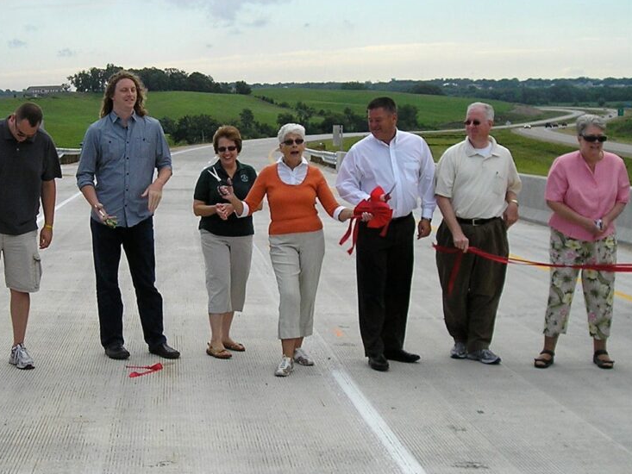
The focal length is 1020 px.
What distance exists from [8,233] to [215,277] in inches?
62.6

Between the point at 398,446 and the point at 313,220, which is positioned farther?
the point at 313,220

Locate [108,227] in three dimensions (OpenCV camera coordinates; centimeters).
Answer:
(-159, -8, 790)

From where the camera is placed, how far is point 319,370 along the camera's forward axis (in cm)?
790

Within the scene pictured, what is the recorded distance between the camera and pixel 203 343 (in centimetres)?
876

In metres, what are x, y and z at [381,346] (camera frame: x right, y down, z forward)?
(0.51, 0.85, 7.95)

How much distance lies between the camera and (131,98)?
7742mm

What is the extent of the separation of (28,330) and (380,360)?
10.7ft

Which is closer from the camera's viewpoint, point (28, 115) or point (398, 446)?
point (398, 446)

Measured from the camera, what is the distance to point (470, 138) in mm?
8004

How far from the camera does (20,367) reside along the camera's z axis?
25.1ft

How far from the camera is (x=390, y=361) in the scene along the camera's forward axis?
8.26 meters

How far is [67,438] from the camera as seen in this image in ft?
19.9

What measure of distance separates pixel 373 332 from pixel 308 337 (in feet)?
4.11

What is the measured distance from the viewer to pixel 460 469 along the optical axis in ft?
18.4

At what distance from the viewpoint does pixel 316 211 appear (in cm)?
807

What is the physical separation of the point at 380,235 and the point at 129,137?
205cm

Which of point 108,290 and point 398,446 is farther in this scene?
point 108,290

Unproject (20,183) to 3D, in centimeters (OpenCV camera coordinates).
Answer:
(-216, -39, 757)

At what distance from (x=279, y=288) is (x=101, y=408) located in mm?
1708

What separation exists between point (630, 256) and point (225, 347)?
930 centimetres
